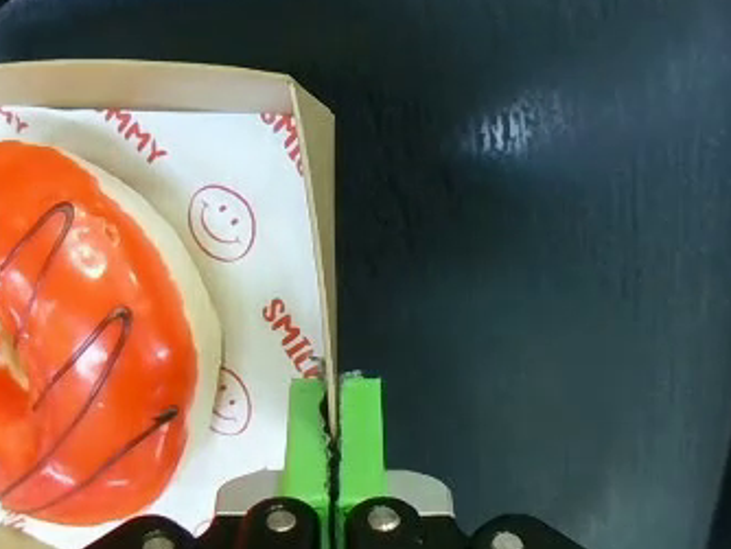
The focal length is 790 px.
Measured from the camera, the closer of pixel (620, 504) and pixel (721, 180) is pixel (721, 180).
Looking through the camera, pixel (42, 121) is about 6.7 in away.
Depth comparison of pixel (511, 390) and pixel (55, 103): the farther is pixel (511, 390).
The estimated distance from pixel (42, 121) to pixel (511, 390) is 6.7 in.
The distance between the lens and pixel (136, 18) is 8.7 in.
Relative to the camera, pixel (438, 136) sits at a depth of 9.1 in.
